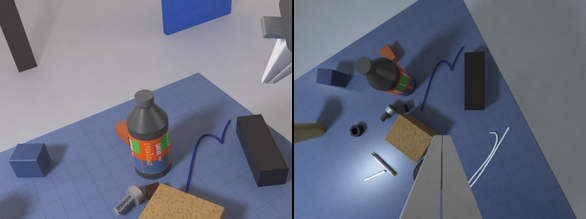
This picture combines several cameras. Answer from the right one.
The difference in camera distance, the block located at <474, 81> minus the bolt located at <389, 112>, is -5.0 cm.
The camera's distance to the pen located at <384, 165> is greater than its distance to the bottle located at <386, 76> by 13.1 cm.
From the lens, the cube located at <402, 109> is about 35.3 cm away.
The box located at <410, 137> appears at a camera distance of 31.7 cm.
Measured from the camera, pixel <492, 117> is 33.3 cm away.
